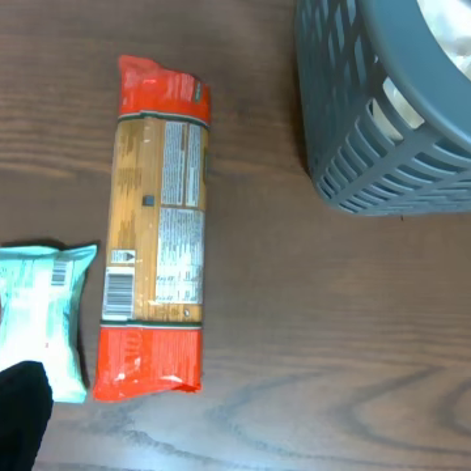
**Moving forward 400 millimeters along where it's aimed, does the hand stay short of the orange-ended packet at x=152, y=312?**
No.

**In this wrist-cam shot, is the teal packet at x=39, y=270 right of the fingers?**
No.

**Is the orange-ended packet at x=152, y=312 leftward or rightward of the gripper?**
Left.

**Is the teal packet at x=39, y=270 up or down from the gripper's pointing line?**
Down.

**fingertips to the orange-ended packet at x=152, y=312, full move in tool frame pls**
Left by 8.0 centimeters / down by 13.7 centimeters / forward by 21.4 centimeters.

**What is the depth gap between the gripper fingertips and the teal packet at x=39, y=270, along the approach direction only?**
22.4 centimeters.

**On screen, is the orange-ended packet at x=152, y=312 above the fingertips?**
Yes.

